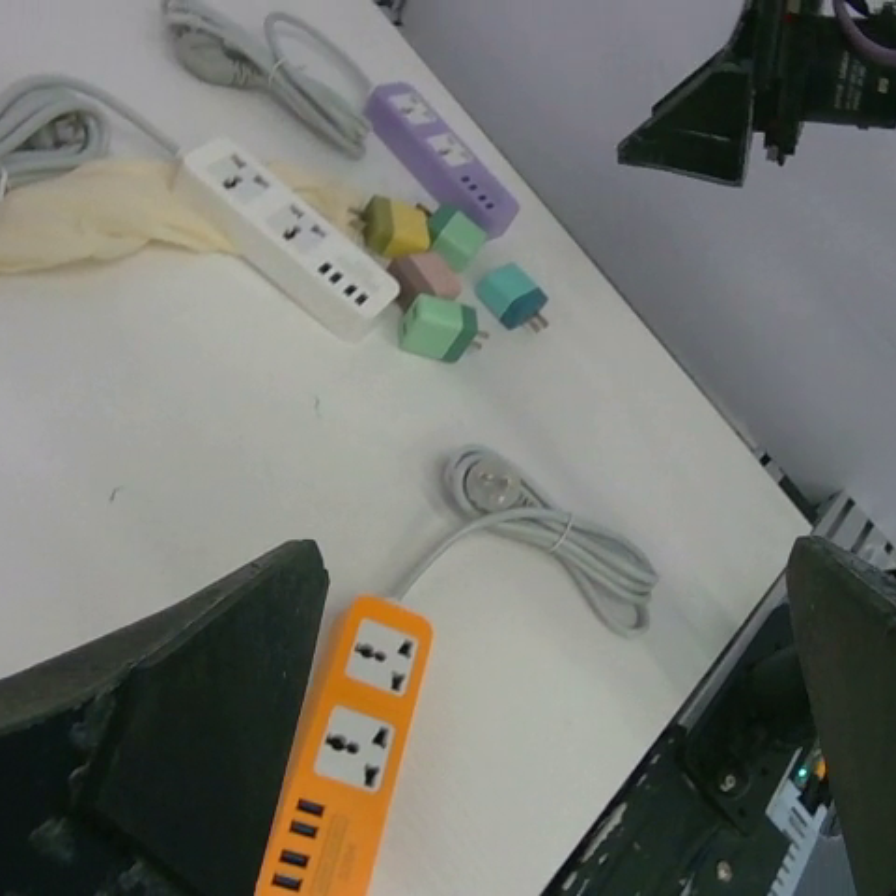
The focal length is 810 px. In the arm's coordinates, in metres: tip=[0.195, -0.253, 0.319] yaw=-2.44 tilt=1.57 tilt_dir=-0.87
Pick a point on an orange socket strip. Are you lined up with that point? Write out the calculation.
Orange socket strip: at (346, 756)
Going straight down, the gripper lands at: (189, 873)
Offset right in the picture ~ 0.052 m
Offset up in the picture ~ 0.051 m
Picture right, in the arm's axes = (cos(yaw), sin(yaw)) = (cos(-2.44), sin(-2.44)) = (-0.764, -0.645)
Picture up, in the arm's axes = (-sin(yaw), cos(yaw)) = (0.645, -0.764)
Move = offset right * picture right + offset up * picture up = 0.052 * (-0.764, -0.645) + 0.051 * (0.645, -0.764) = (-0.007, -0.073) m
New position = tip + move = (0.195, -0.253) + (-0.007, -0.073) = (0.188, -0.326) m
Distance to move = sqrt((-0.007)**2 + (-0.073)**2) = 0.073 m
Lined up (within 0.02 m)? 0.073 >= 0.02, so no
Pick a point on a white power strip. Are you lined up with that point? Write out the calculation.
White power strip: at (312, 262)
Going straight down, the gripper lands at: (189, 873)
Offset right in the picture ~ -0.029 m, after correcting for the viewing angle (in raw pixels, the point is right of the landing spot)
Offset up in the picture ~ 0.359 m
Picture right, in the arm's axes = (cos(yaw), sin(yaw)) = (cos(-2.44), sin(-2.44)) = (-0.764, -0.645)
Picture up, in the arm's axes = (-sin(yaw), cos(yaw)) = (0.645, -0.764)
Move = offset right * picture right + offset up * picture up = -0.029 * (-0.764, -0.645) + 0.359 * (0.645, -0.764) = (0.254, -0.256) m
New position = tip + move = (0.195, -0.253) + (0.254, -0.256) = (0.449, -0.509) m
Distance to move = sqrt(0.254**2 + (-0.256)**2) = 0.361 m
Lined up (within 0.02 m)? 0.361 >= 0.02, so no
